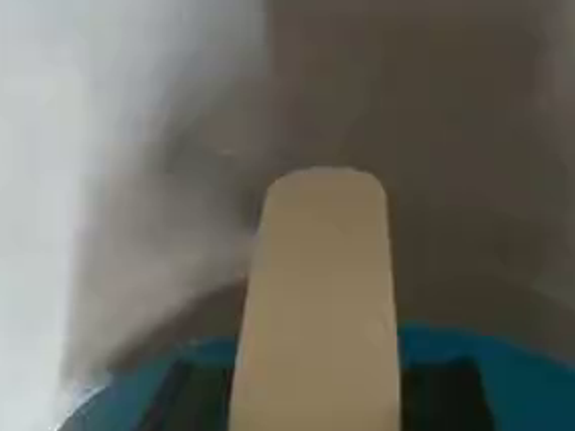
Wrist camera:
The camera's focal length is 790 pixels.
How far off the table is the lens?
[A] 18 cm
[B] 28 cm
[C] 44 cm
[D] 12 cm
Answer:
A
